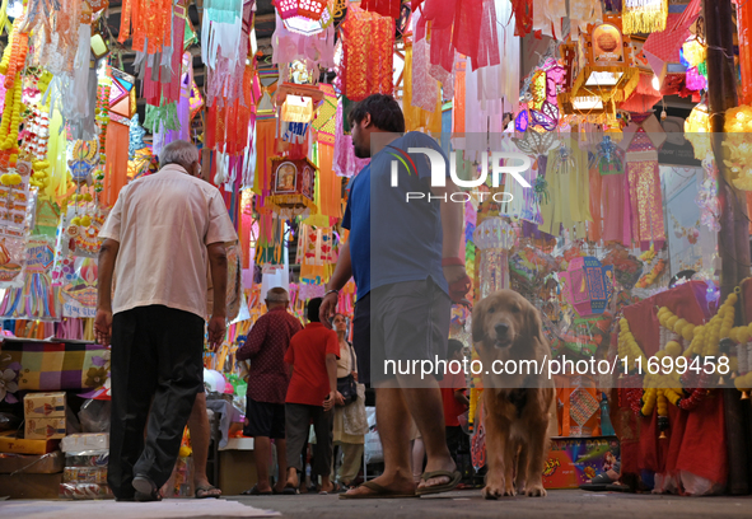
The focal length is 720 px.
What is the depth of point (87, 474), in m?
4.31
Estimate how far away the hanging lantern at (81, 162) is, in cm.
602.7
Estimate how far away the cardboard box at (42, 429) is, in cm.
441.8
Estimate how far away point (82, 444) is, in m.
4.37
